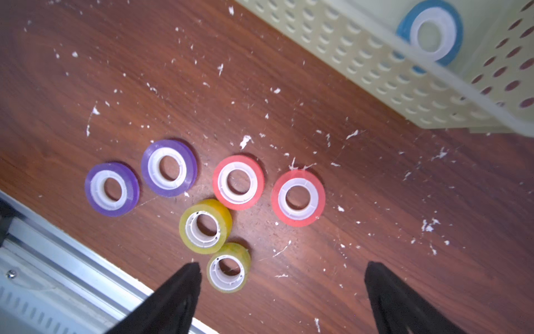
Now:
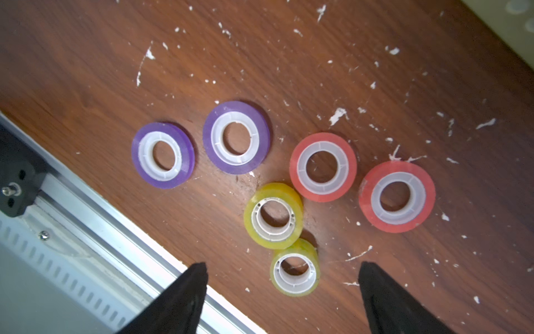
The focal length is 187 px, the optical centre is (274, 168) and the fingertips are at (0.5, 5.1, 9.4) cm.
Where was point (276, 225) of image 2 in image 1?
[211, 234]
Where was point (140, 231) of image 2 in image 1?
[99, 257]
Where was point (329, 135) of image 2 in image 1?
[239, 157]
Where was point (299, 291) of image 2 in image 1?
[234, 287]
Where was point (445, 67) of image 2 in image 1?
[314, 98]
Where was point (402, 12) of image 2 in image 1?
[277, 64]
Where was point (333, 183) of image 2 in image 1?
[248, 193]
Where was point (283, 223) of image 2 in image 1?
[215, 231]
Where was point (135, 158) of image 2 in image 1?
[88, 194]
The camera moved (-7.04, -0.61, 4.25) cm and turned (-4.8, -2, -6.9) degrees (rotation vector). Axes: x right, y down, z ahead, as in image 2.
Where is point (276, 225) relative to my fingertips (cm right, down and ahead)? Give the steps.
Match in image 1: (211, 234)
Lens distortion: small
Corrected for the turn = (211, 234) rotated by (4.8, 2, 6.9) degrees = (213, 209)
Shift in x = 213 - 276 = -63 px
Pixels from centre = 213 - 274 = -61 px
Depth = (focal length * move right - pixels from centre * move ahead) / shift = (187 * (-7.04) - (-61) * 4.25) / (-63) = (-1316.48 - (-259.25)) / (-63) = -1057.23 / (-63) = 16.8 cm
Right of the camera: about 0.2 cm
Down from the camera: about 4.8 cm
From the fingertips = (right, down, depth) - fingertips = (0.2, 4.8, 16.8) - (0.5, 5.1, 9.4) = (-0.3, -0.3, 7.4) cm
Would the fingertips close on that exact spot? no
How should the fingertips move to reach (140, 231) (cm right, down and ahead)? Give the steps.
Match in image 1: (99, 257)
Lens distortion: small
Corrected for the turn = (99, 257) rotated by (4.8, 2, 6.9) degrees = (108, 216)
Shift in x = 108 - 140 = -32 px
Pixels from centre = 108 - 274 = -166 px
Depth = (focal length * move right - pixels from centre * move ahead) / shift = (187 * (-7.04) - (-166) * 4.25) / (-32) = (-1316.48 - (-705.5)) / (-32) = -610.98 / (-32) = 19.1 cm
Right of the camera: about -13.7 cm
Down from the camera: about 6.1 cm
From the fingertips = (right, down, depth) - fingertips = (-13.7, 6.1, 19.1) - (0.5, 5.1, 9.4) = (-14.2, 1.0, 9.7) cm
Would the fingertips close on that exact spot? no
